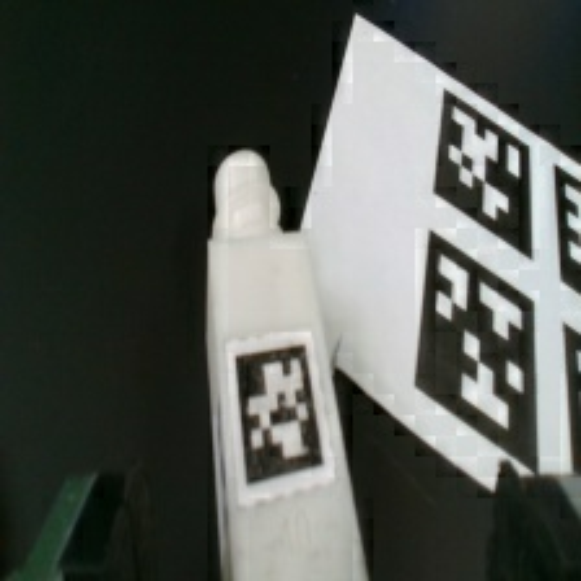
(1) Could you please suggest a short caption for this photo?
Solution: White object beside a marker sheet
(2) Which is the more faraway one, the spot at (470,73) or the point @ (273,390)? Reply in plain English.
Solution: Depth comparison of the spot at (470,73) and the point @ (273,390): the farther is the spot at (470,73).
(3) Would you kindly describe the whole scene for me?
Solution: A long white object with a rounded tip and a black-and-white square marker stuck on it lies on a dark surface. To its right is a white sheet printed with several similar markers, partly out of view. Dark, blurry shapes appear at the lower corners, one with a green edge.
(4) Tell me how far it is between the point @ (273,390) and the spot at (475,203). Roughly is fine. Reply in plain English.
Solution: Measured in 3D, the distance from the point @ (273,390) to the spot at (475,203) is 13 cm.
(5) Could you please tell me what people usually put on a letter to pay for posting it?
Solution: A postage stamp
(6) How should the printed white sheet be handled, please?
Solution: Gently, by its edges, without creasing it
